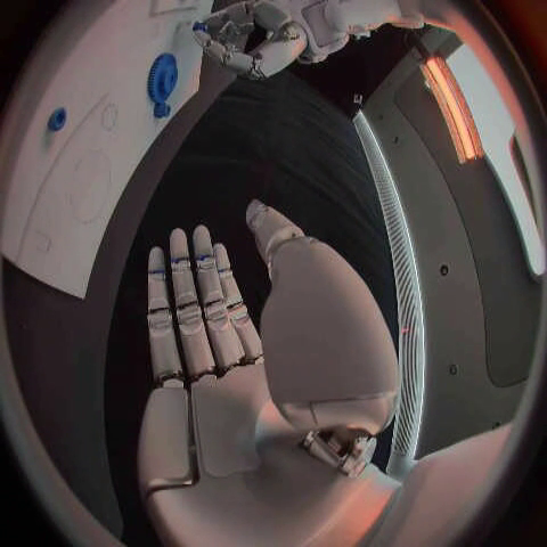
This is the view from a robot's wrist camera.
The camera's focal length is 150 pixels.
Query: What's the distance from my viewpoint to the surface at (x=312, y=156)? Use a full sentence.
Result: The camera is separated from the surface at (x=312, y=156) by 108.5 cm.
Query: Which one is more in the foreground, the surface at (x=335, y=138) or the surface at (x=315, y=168)? Use a full sentence.
Result: In the comparison between the surface at (x=335, y=138) and the surface at (x=315, y=168), the closer to the camera is the surface at (x=315, y=168).
Query: How far back from the lens is the surface at (x=393, y=307)? Use a full sentence.
Result: The surface at (x=393, y=307) is at a depth of 115.8 cm.
Query: What's the depth to the surface at (x=359, y=153)? Use a full sentence.
Result: From the lens, the surface at (x=359, y=153) is about 162.5 cm away.
Query: When you look at this picture and think about how far things are from the camera, which would you say is nearer, the surface at (x=365, y=233) or the surface at (x=390, y=177)? Use a full sentence.
Result: The surface at (x=365, y=233) and the surface at (x=390, y=177) differ in depth, and the closer of them is the surface at (x=365, y=233).
Query: What's the spatial distance between the surface at (x=315, y=168) and the surface at (x=335, y=138)? Use a full sentence.
Result: In the real scene, the surface at (x=315, y=168) and the surface at (x=335, y=138) are separated by 78.0 cm, point to point.
